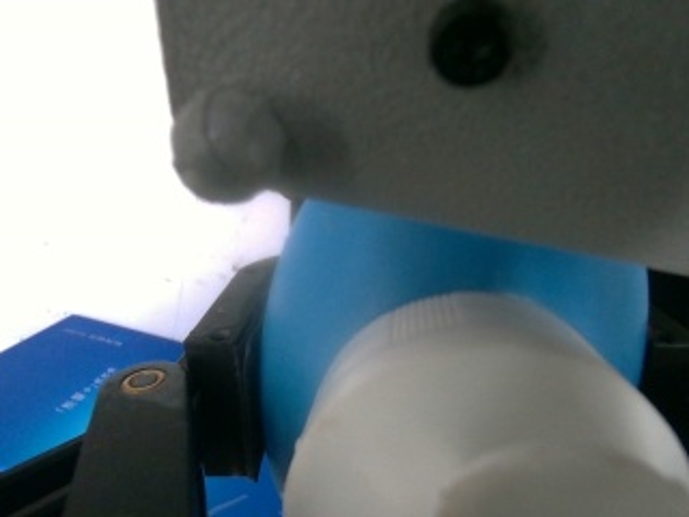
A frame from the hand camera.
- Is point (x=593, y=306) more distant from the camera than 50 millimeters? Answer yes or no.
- Yes.
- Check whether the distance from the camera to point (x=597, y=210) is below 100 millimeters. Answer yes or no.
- Yes.
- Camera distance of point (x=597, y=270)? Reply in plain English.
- Approximately 83 millimeters.
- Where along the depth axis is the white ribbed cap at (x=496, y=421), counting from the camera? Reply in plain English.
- 51 millimeters or so.
